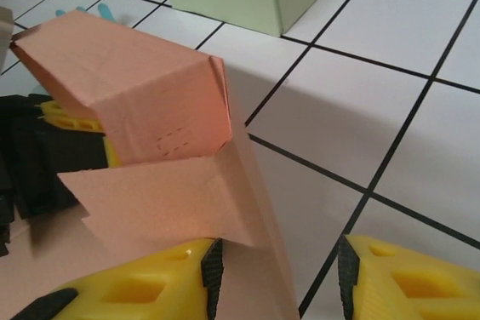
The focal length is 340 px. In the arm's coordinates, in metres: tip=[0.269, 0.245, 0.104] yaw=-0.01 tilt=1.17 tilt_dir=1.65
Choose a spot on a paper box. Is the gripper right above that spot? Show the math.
Paper box: at (188, 182)
Going straight down, the gripper lands at: (279, 254)
Gap right in the picture ≈ -0.014 m
Gap up in the picture ≈ 0.007 m
Picture right, in the arm's axes = (cos(yaw), sin(yaw)) = (cos(-0.01), sin(-0.01)) = (1.000, -0.010)
Picture up, in the arm's axes = (-sin(yaw), cos(yaw)) = (0.010, 1.000)
Move = gap right × picture right + gap up × picture up = -0.014 × (1.000, -0.010) + 0.007 × (0.010, 1.000) = (-0.014, 0.007) m
Target = tip + move = (0.269, 0.245) + (-0.014, 0.007) = (0.255, 0.252) m
Length of the move = √((-0.014)² + 0.007²) = 0.016 m
Lined up (within 0.02 m)? 0.016 < 0.02, so yes
